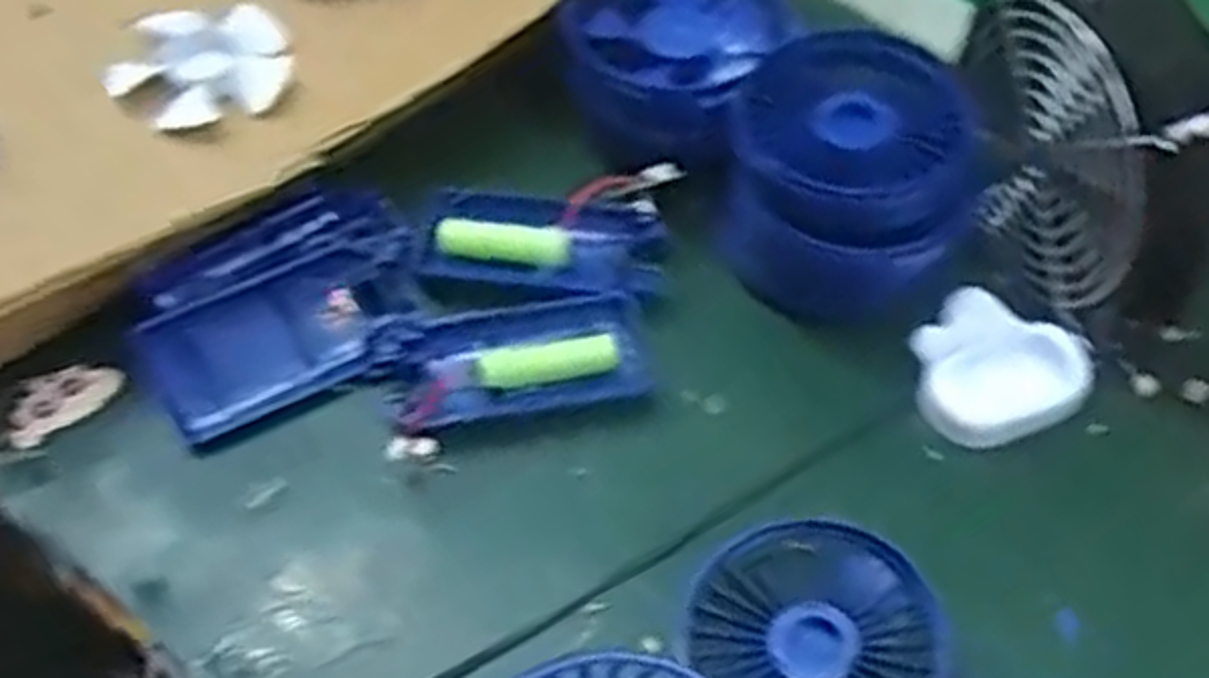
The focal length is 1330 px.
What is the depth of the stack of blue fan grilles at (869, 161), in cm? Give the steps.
Endpoints: (852, 28), (852, 329)
Actual size: about 11.5 cm
Size in the image = 329 - 28 = 301 px
Depth = focal length * actual size / size in the image = 1330 * 11.5 / 301 = 50.8 cm
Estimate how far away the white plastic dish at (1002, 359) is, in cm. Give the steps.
Endpoints: (919, 368), (1094, 368)
Actual size: about 6.6 cm
Size in the image = 1094 - 919 = 175 px
Depth = focal length * actual size / size in the image = 1330 * 6.6 / 175 = 50.2 cm
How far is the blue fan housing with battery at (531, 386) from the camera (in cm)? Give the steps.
Endpoints: (393, 394), (648, 363)
Actual size: about 9.5 cm
Size in the image = sqrt((648 - 393)^2 + (394 - 363)^2) = 257 px
Depth = focal length * actual size / size in the image = 1330 * 9.5 / 257 = 49.2 cm
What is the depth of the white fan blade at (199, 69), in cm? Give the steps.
Endpoints: (102, 84), (295, 61)
Actual size: about 8.2 cm
Size in the image = sqrt((295 - 102)^2 + (84 - 61)^2) = 194 px
Depth = focal length * actual size / size in the image = 1330 * 8.2 / 194 = 56.2 cm
